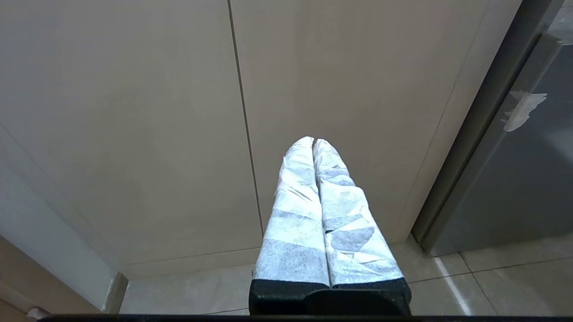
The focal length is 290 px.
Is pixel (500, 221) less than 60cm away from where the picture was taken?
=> No.
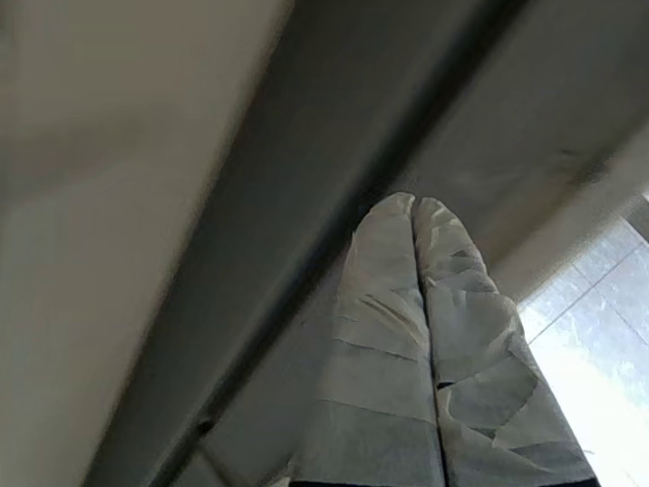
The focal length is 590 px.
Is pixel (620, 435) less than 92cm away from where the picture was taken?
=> No.
